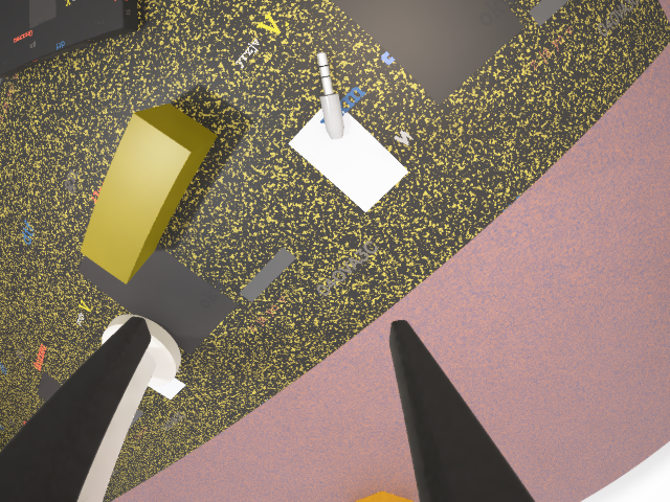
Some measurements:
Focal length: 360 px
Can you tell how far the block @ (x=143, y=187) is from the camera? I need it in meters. The block @ (x=143, y=187) sits about 0.21 m away.
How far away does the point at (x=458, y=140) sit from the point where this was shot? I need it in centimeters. 25 cm from the camera.
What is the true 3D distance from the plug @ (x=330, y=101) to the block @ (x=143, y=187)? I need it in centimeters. It's about 13 cm.
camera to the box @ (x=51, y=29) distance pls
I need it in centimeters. Approximately 18 cm.
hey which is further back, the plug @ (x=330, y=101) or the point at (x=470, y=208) My answer is the point at (x=470, y=208).
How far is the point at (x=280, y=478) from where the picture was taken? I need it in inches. Depth: 74 in.
